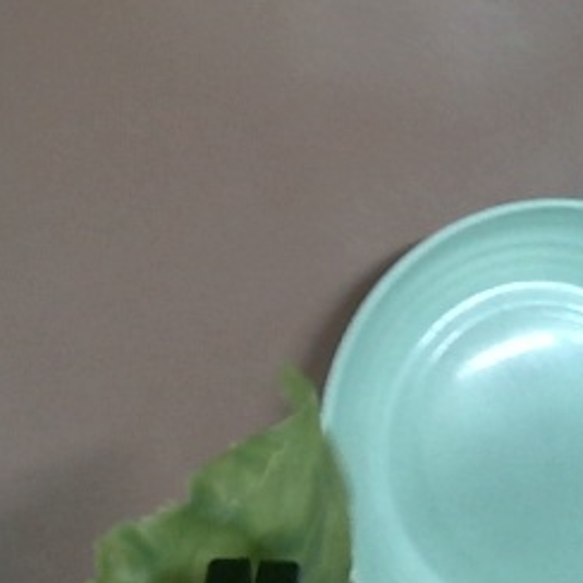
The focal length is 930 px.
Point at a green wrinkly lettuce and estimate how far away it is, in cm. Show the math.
Position in the image: (264, 502)
Endpoints: (97, 554), (346, 509)
Apparent span = √((346 - 97)² + (554 - 509)²) = 253 px
Physical span ≈ 4.6 cm
Distance from the camera = focal length × physical span / apparent span = 930 × 4.6 / 253 = 16.9 cm
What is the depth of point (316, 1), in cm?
39.4
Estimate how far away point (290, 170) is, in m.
0.38
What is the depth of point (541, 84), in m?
0.40
